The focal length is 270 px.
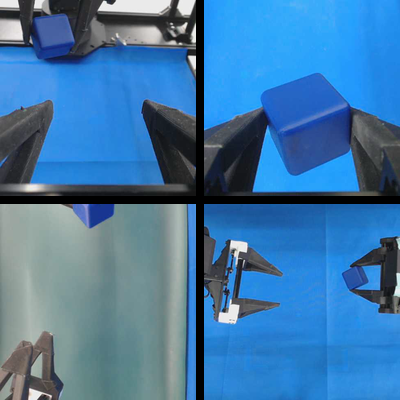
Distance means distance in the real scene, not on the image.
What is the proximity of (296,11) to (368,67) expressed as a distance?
15.3cm

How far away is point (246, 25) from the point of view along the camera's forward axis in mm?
425

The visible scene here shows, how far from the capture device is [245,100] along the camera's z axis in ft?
1.292

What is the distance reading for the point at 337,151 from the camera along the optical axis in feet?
0.482

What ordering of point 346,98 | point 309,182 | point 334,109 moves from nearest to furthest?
point 334,109 → point 309,182 → point 346,98

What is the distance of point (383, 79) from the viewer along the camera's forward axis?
448mm

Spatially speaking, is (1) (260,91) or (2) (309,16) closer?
(1) (260,91)

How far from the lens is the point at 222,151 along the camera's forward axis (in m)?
0.093

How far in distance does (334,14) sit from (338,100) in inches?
14.17

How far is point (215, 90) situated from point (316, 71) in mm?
157

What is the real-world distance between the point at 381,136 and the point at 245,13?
385 millimetres

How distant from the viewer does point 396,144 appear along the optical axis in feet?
0.286

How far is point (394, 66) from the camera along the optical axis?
45.9 centimetres

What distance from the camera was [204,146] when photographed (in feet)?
0.291

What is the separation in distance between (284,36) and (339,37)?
95 mm

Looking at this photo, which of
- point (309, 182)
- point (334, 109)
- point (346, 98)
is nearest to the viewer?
point (334, 109)

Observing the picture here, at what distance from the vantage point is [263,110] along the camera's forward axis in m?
0.150

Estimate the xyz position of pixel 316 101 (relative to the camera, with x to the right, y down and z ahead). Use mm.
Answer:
(8, 2, 136)

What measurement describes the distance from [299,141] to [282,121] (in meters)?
0.013

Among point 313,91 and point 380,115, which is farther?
point 380,115

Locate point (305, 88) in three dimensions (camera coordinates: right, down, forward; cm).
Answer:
(0.2, -0.5, 14.8)

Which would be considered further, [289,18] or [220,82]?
[289,18]

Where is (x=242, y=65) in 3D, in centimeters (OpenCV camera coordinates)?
(-9.1, -5.0, 40.7)
